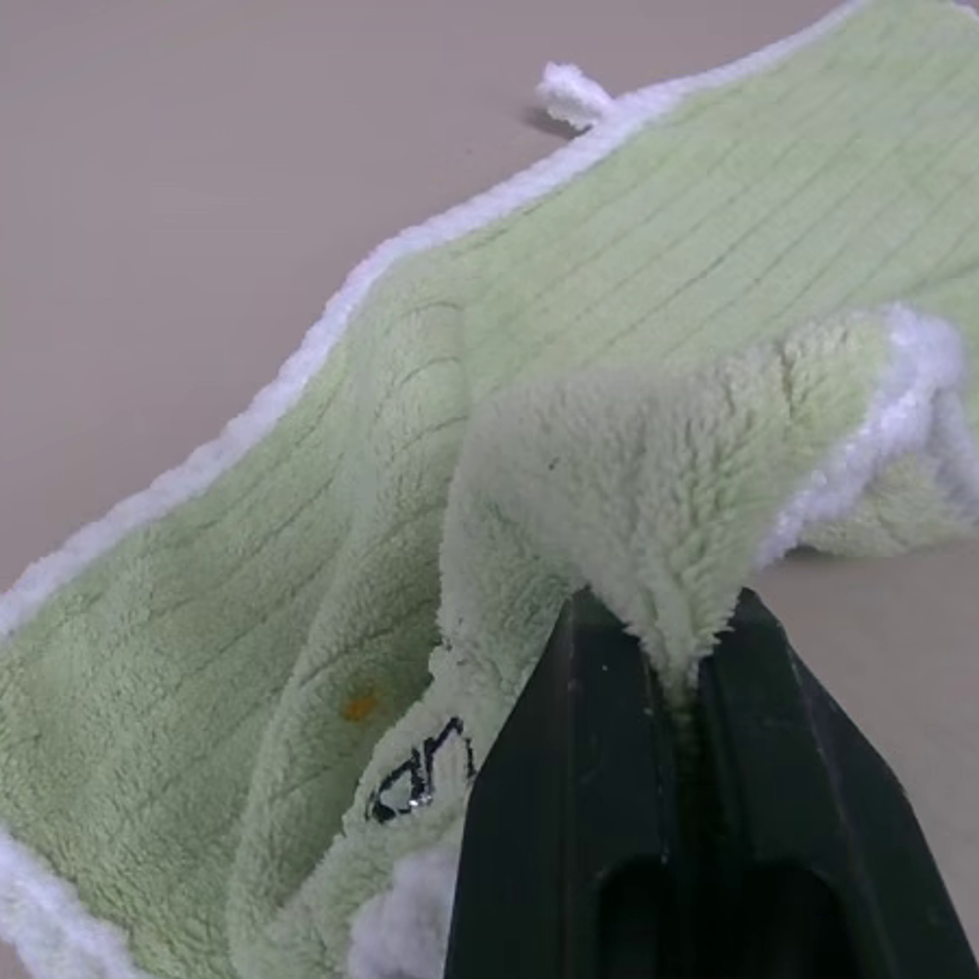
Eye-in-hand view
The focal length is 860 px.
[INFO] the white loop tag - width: 1.2 cm.
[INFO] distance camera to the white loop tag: 21.2 cm.
